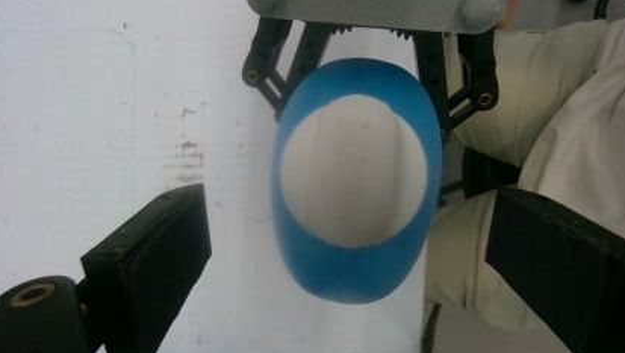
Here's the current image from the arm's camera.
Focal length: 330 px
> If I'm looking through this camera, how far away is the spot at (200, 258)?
3.8 in
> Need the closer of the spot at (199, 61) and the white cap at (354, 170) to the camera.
the white cap at (354, 170)
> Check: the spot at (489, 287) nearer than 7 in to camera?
no
